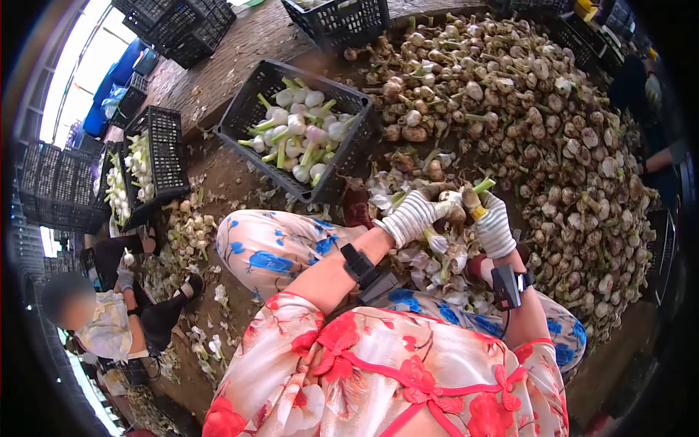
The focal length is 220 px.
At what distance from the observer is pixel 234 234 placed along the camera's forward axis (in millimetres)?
323

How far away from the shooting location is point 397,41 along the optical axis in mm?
675

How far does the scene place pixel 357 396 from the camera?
0.142m

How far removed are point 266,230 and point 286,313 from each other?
0.150 metres

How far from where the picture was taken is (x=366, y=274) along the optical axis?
32.6 cm

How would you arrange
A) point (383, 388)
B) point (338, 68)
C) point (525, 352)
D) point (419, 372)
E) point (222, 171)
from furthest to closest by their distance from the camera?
point (222, 171) > point (338, 68) > point (525, 352) > point (419, 372) > point (383, 388)

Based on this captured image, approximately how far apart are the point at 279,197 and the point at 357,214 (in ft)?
1.003

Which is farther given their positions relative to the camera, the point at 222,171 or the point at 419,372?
the point at 222,171

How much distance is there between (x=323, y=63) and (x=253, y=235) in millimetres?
716

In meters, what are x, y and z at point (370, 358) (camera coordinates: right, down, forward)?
(0.016, 0.142, 0.180)

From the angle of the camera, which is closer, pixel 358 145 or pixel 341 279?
pixel 341 279

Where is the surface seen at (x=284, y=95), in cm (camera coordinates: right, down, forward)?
(-22.0, -36.7, 62.9)

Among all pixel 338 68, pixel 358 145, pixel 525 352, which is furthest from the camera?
pixel 338 68

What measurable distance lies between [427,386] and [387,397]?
0.051 metres

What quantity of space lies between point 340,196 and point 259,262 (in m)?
0.391

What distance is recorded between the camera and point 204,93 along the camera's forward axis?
800 millimetres

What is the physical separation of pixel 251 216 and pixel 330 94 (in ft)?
1.385

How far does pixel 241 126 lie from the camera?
0.658 metres

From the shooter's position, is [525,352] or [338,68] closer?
[525,352]

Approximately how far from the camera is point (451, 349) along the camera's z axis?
198 millimetres

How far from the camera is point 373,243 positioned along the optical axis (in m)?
0.329

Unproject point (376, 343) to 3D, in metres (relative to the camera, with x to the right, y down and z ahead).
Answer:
(0.024, 0.135, 0.198)

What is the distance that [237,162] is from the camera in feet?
2.648
